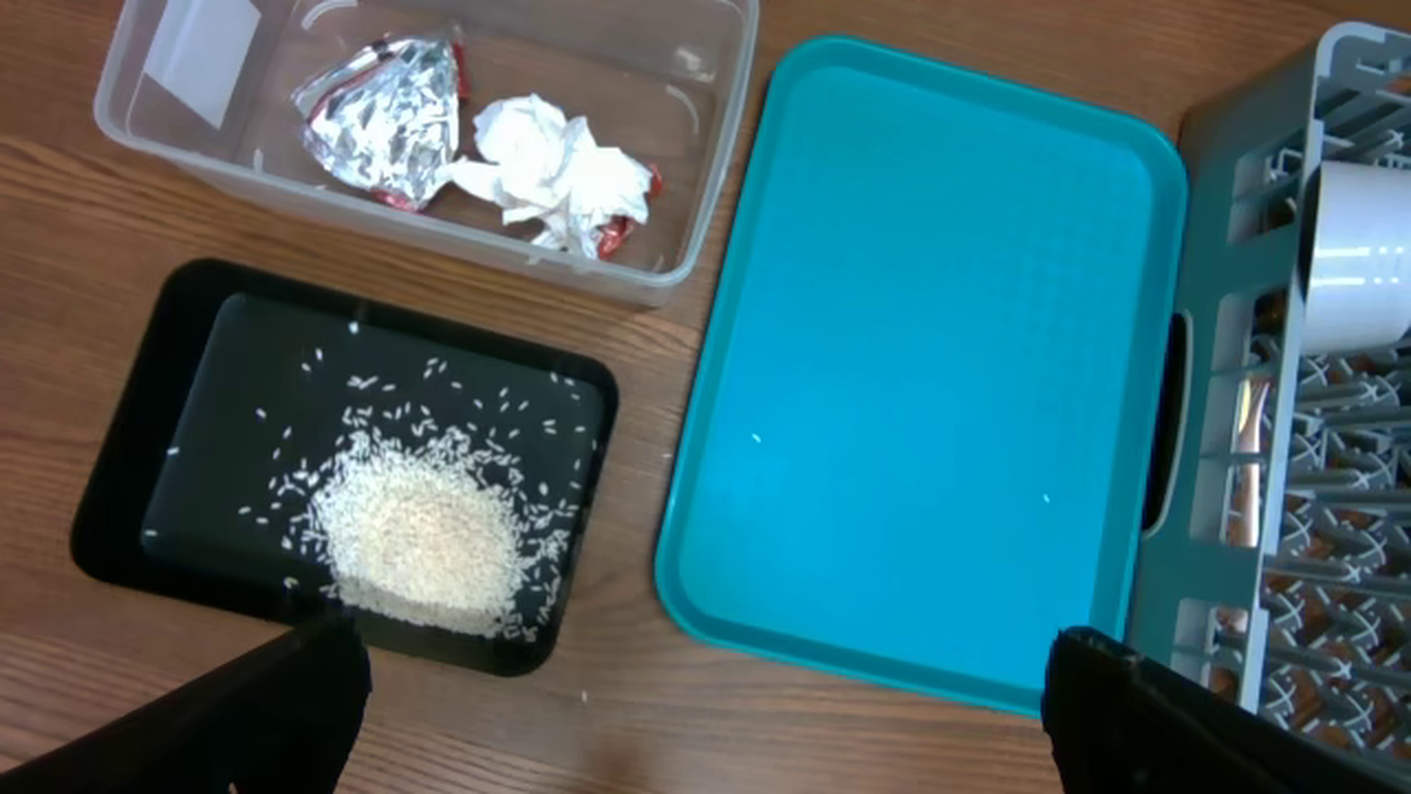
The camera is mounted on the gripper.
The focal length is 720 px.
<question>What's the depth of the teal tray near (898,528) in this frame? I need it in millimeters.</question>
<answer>around 466 mm</answer>
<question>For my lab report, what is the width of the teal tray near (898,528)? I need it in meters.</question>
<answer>around 0.305 m</answer>
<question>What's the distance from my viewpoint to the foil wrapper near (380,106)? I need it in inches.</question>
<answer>around 17.1 in</answer>
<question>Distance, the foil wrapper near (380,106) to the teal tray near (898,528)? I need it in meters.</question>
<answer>around 0.418 m</answer>
